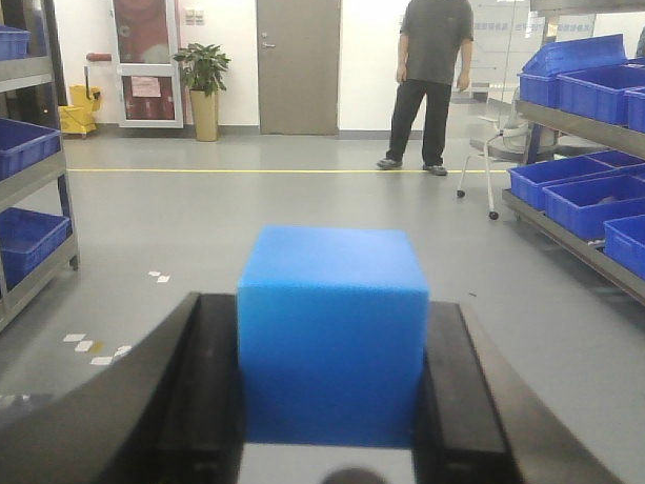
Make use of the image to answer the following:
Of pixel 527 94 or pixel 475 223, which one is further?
pixel 475 223

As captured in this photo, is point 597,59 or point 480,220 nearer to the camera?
point 597,59

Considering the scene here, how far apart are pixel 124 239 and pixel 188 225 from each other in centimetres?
36.1

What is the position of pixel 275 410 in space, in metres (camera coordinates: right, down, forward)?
(-0.009, 0.031, 0.098)

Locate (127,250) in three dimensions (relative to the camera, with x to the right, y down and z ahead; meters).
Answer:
(-0.970, 0.044, 2.585)

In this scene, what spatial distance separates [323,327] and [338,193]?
3.460 meters

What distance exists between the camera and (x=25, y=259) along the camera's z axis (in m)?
1.909

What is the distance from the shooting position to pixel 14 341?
1.843m

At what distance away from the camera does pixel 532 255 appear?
8.702 feet

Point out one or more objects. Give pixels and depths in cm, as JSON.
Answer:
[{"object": "blue block", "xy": [333, 330], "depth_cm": 9.0}]

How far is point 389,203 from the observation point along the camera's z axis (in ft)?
10.953

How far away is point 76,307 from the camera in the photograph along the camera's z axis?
2.070m

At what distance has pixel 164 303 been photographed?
2.125 metres

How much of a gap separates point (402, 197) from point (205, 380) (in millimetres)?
3455

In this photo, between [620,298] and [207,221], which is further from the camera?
[207,221]

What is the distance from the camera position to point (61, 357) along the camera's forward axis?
177.7cm

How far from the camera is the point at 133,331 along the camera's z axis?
1929 mm

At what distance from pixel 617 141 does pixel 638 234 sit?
0.380m
